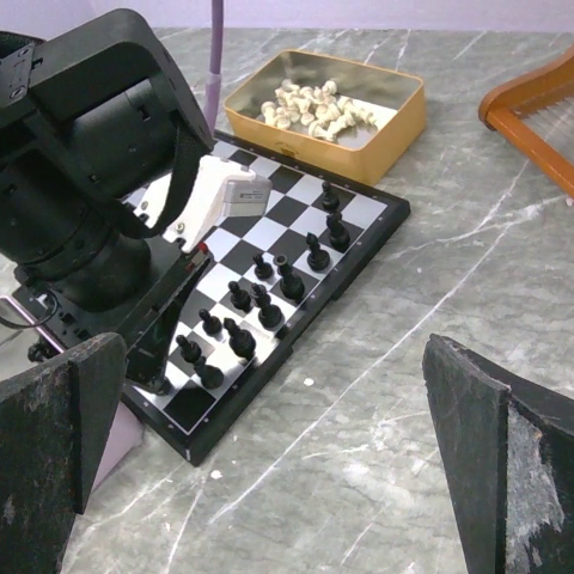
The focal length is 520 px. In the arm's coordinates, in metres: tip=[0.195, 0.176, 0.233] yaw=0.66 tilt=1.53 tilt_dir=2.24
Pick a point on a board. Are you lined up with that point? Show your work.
Board: at (376, 215)
Going straight down, the gripper lands at: (373, 532)
Error right in the image ~ 0.026 m
Error up in the image ~ 0.251 m
Image right, in the arm's axes = (cos(yaw), sin(yaw)) = (cos(0.66), sin(0.66)) = (0.790, 0.613)
Image up, in the arm's axes = (-sin(yaw), cos(yaw)) = (-0.613, 0.790)
Move = error right * image right + error up * image up = 0.026 * (0.790, 0.613) + 0.251 * (-0.613, 0.790) = (-0.133, 0.214) m
Target = tip + move = (0.195, 0.176) + (-0.133, 0.214) = (0.062, 0.390) m
Length of the move = sqrt((-0.133)**2 + 0.214**2) = 0.252 m
Lined up (within 0.02 m)? 0.252 >= 0.02, so no
